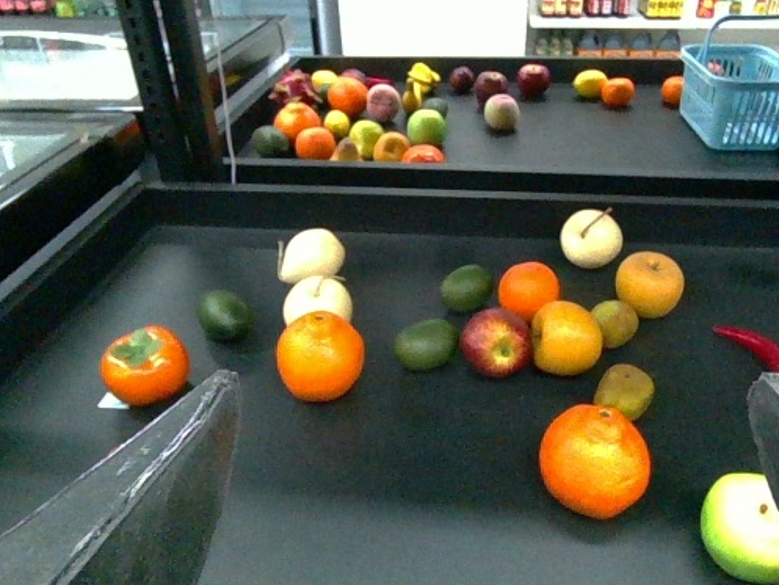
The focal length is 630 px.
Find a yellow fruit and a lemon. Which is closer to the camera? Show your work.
Yellow fruit: at (566, 330), depth: about 72.2 cm
Lemon: at (336, 121), depth: about 136.4 cm
Compare the depths: 72.2 < 136.4
Closer: yellow fruit
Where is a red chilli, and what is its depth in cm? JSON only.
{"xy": [778, 361], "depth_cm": 71.1}
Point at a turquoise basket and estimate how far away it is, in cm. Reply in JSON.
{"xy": [732, 121], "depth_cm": 128.2}
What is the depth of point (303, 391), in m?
0.68
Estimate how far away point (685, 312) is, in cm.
83.2
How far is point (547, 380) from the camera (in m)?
0.72
